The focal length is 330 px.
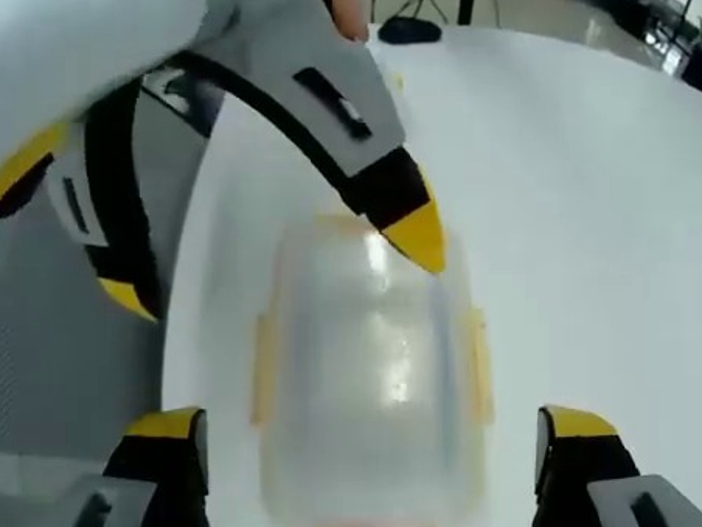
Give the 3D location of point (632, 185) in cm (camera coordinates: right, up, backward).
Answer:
(33.4, 9.2, -27.7)

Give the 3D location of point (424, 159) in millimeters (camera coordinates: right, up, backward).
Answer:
(71, 102, -305)

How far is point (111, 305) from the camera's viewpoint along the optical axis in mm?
235

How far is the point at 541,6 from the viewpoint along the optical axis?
2.183 meters

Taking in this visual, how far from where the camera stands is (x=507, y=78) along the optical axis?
36.9 centimetres

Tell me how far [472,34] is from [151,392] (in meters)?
0.670

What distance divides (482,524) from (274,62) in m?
0.275

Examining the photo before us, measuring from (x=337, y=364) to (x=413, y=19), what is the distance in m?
0.505

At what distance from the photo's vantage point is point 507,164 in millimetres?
297

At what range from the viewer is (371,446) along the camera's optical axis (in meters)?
0.200

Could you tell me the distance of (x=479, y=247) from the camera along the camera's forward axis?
259 millimetres

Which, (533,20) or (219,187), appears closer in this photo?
(219,187)

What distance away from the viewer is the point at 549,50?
41.8 cm

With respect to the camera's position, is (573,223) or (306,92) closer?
(306,92)

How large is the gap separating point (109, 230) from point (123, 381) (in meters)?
0.196

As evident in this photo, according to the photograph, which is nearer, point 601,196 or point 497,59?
point 601,196

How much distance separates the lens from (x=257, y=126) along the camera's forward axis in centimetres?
34.8
